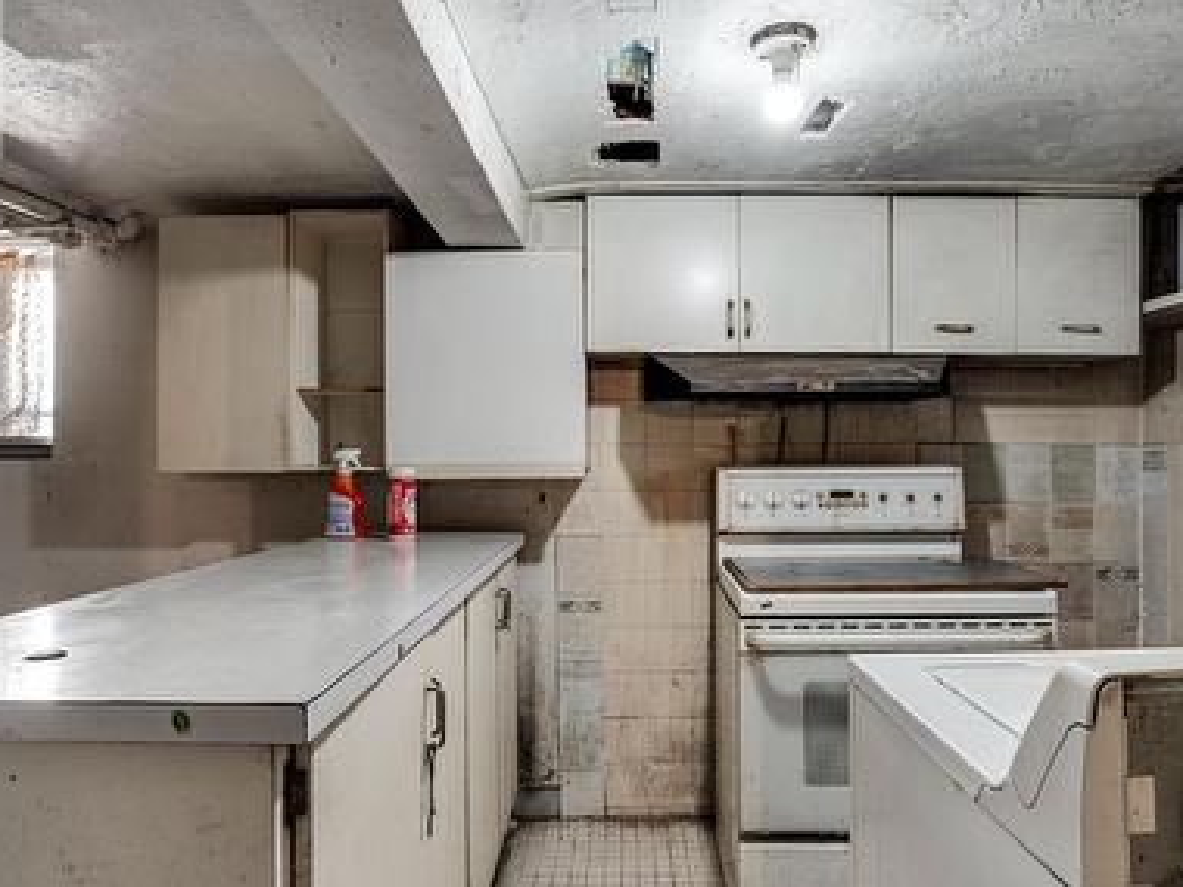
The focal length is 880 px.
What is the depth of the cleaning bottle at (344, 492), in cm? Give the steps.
Opposite edges: (344, 446), (344, 538)
Physical span ~ 29.1 cm
Apparent span = 538 - 446 = 92 px
Depth = focal length * physical span / apparent span = 880 * 29.1 / 92 = 278.3 cm
